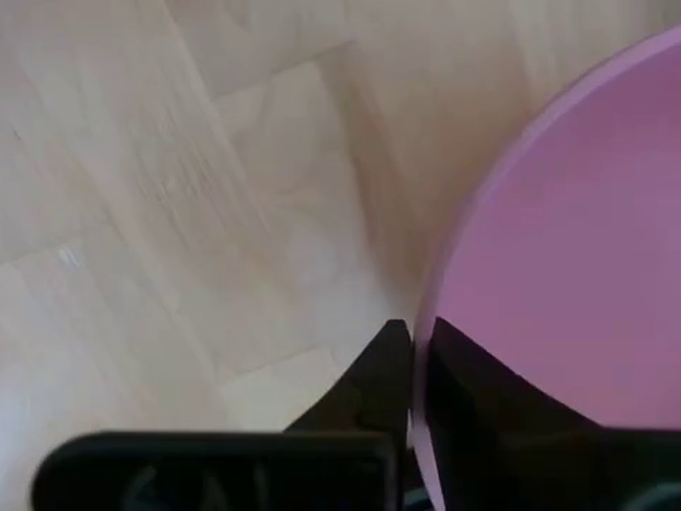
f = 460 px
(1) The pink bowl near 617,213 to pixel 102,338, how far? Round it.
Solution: Approximately 0.17 metres.
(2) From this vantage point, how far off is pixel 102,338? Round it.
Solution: Its depth is about 0.17 metres.
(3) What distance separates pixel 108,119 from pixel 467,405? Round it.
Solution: Roughly 0.13 metres in a straight line.
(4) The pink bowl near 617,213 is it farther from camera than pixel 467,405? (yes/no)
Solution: Yes
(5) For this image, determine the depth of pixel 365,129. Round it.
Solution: About 0.15 metres.
